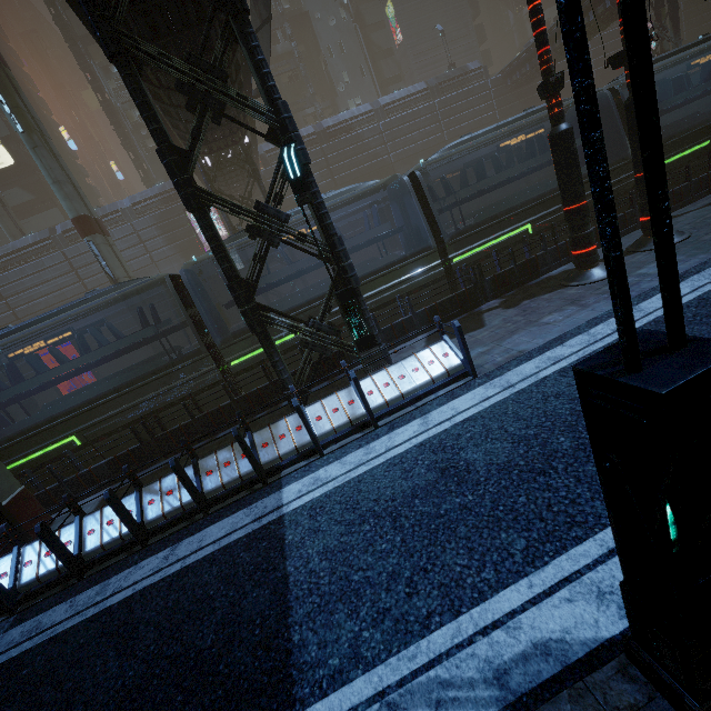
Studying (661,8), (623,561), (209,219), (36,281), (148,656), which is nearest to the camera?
(623,561)

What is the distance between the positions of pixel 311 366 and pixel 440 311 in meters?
4.38

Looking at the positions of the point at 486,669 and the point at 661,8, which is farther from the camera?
the point at 661,8

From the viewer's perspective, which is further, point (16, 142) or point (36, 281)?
point (16, 142)

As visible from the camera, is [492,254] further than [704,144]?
No

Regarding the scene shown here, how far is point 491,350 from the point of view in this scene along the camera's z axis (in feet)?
27.1

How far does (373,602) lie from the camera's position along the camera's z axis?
384 cm

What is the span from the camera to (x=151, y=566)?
19.6 feet

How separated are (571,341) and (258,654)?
7258mm

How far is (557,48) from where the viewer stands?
29.3 m

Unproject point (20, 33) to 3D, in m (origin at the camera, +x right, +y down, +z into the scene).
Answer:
(-60.06, -57.67, 63.75)

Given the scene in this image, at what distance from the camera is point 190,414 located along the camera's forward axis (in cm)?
1012

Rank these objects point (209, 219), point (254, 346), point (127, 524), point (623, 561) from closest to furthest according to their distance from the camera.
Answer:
point (623, 561) < point (127, 524) < point (209, 219) < point (254, 346)

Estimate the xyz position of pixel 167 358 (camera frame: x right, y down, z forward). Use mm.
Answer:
(-11521, 170, 21750)

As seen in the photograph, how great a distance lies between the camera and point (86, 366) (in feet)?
36.3

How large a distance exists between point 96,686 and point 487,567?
16.0ft

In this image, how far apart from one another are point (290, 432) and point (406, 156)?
35.0 m

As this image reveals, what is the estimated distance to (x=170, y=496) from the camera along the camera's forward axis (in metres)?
6.96

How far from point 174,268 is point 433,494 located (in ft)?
111

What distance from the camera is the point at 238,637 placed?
13.5 feet

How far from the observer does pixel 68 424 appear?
10.8m

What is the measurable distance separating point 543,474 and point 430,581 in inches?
76.2

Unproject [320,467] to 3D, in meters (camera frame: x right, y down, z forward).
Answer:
(-0.66, 2.09, 6.66)
